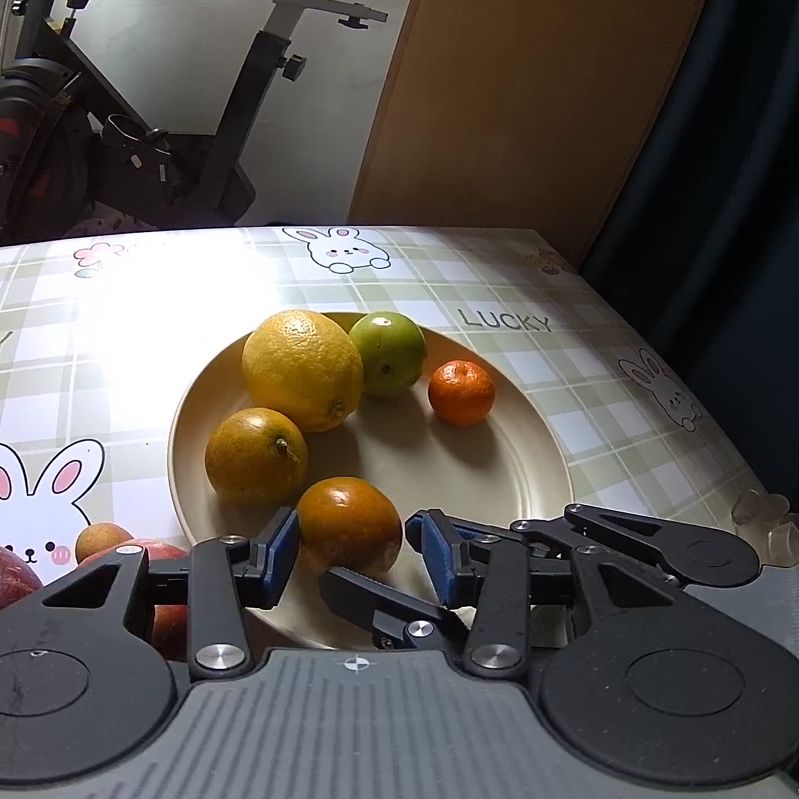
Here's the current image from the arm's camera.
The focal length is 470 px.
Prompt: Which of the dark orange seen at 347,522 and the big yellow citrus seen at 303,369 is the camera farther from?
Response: The big yellow citrus.

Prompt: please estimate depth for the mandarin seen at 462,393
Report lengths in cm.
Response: Approximately 24 centimetres.

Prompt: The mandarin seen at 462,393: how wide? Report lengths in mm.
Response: Approximately 38 millimetres.

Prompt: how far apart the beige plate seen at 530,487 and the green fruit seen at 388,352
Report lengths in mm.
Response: Approximately 104 millimetres.

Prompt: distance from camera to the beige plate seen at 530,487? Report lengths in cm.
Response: Approximately 24 centimetres.

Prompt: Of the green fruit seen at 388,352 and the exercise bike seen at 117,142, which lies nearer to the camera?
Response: The green fruit.

